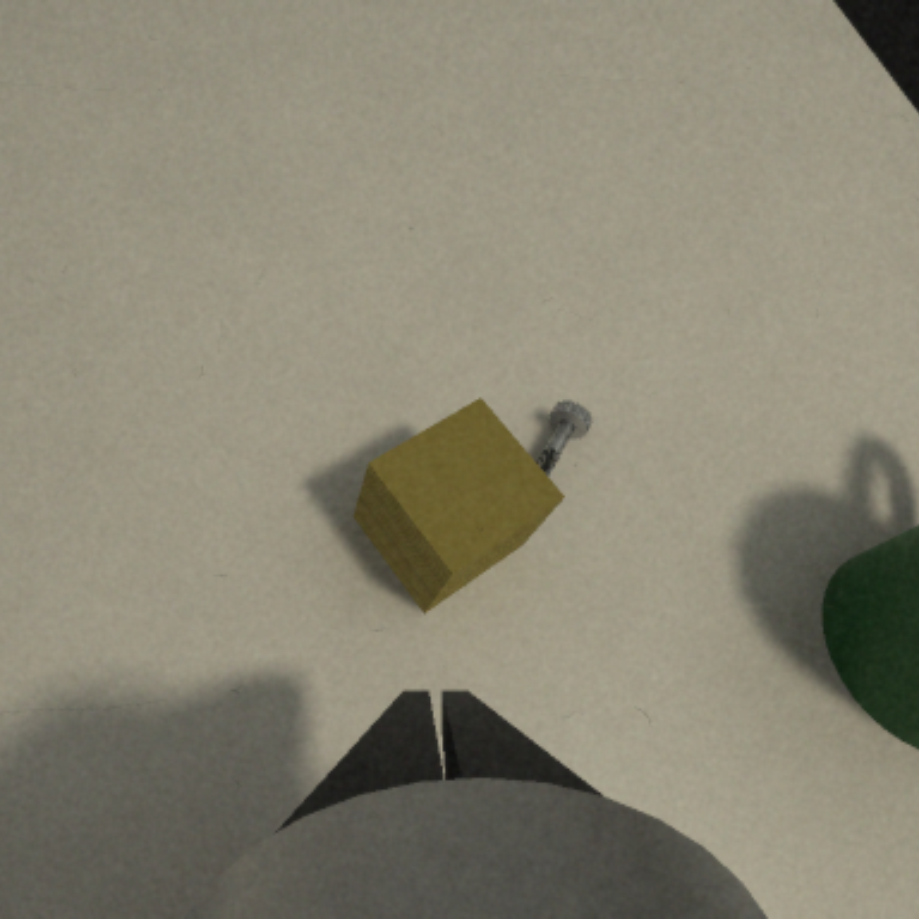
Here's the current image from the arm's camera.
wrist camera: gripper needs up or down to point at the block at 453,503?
up
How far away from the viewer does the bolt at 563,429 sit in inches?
10.0
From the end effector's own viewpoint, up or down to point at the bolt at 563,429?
up
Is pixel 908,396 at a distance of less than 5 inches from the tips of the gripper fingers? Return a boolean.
False
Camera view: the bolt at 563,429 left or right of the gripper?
right
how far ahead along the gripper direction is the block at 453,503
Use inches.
2.4
